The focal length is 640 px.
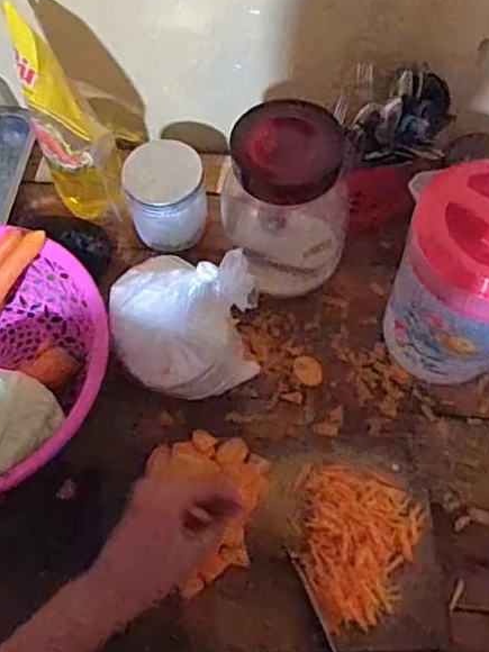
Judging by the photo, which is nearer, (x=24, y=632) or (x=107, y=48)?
(x=24, y=632)

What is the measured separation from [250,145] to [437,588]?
0.43m

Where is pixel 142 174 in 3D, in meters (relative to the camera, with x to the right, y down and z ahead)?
(-0.112, -0.168, 0.685)

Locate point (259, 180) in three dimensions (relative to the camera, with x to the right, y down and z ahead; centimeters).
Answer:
(1.3, -13.7, 58.0)

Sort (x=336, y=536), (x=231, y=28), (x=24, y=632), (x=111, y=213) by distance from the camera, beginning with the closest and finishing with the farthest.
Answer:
(x=24, y=632) → (x=336, y=536) → (x=231, y=28) → (x=111, y=213)

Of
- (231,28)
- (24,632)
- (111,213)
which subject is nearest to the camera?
(24,632)

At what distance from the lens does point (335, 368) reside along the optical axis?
692 millimetres

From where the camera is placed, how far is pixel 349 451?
648mm

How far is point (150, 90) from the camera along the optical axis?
75.7 centimetres

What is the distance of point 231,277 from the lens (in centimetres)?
50.5

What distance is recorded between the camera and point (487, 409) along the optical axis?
2.200ft

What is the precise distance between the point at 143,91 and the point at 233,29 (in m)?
0.15

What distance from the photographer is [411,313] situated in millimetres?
579

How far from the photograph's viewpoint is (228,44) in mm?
683

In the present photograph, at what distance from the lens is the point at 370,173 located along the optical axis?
2.341 feet

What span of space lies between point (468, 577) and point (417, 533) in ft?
0.19

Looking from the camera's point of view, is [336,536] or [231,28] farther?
[231,28]

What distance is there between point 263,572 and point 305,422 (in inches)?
5.69

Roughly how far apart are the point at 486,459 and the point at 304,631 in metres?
0.24

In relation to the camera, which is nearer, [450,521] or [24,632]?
[24,632]

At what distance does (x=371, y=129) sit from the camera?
25.66 inches

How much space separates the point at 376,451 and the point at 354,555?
0.354 ft

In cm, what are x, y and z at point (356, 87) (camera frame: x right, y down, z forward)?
(12.5, -26.9, 69.2)
